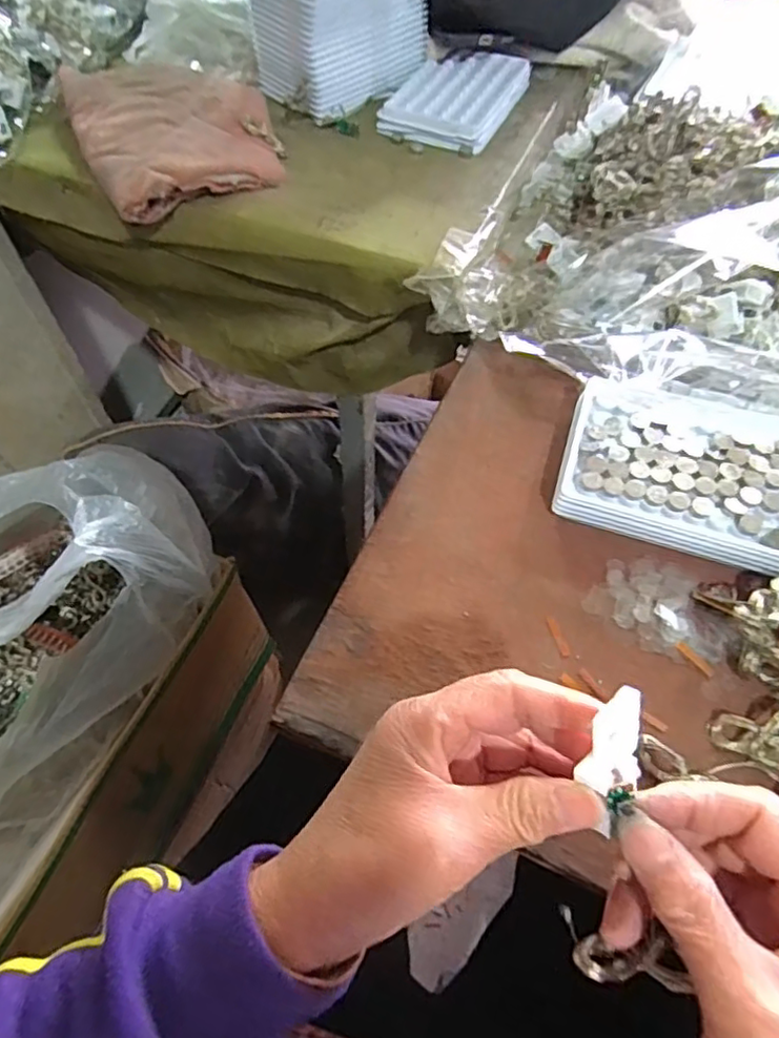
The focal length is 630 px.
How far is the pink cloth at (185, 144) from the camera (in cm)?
52.3
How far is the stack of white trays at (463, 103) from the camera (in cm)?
53.7
